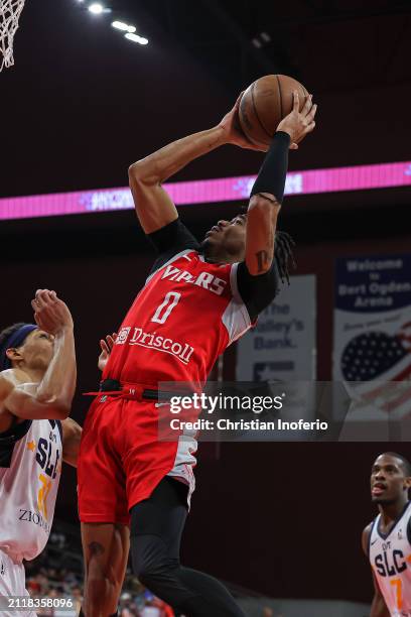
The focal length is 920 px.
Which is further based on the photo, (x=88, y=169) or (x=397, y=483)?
(x=88, y=169)

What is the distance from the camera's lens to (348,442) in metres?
13.1

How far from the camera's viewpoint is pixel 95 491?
3.25 metres

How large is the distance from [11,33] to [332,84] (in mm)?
9652

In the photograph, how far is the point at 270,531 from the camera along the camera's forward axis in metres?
12.8

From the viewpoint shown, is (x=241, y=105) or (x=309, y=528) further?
(x=309, y=528)

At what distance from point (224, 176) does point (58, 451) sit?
33.7 ft

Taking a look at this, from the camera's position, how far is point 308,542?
12.5 metres

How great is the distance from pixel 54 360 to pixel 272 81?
1.42 m

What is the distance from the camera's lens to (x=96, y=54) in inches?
575

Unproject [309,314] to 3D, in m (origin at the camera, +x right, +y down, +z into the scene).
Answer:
(1.49, 0.08, 13.10)

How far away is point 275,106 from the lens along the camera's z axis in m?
3.64

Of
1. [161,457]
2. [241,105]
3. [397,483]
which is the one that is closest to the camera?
[161,457]

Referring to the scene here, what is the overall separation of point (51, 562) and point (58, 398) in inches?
374

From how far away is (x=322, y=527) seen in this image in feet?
41.3

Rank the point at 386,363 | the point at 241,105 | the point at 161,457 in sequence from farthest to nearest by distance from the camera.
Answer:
the point at 386,363 → the point at 241,105 → the point at 161,457

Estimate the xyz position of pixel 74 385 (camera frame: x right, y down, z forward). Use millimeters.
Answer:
(-504, 296, 3521)

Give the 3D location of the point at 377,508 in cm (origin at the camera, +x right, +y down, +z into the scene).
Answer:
(231, 268, 1233)

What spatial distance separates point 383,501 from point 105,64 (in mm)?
10101

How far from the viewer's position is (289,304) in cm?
1316

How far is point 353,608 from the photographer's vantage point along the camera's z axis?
12141 mm

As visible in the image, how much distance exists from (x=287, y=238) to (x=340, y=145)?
989 centimetres

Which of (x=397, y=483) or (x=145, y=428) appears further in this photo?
(x=397, y=483)
